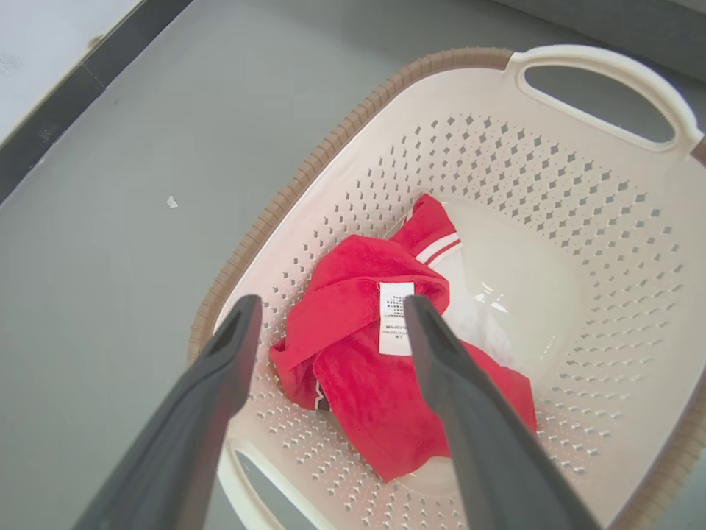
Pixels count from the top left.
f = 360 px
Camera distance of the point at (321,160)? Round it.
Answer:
22 cm
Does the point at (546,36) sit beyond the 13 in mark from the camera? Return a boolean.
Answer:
True
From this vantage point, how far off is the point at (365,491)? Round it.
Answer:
22 cm
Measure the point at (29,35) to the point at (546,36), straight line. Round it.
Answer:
60 cm
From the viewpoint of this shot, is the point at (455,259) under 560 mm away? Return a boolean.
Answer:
True
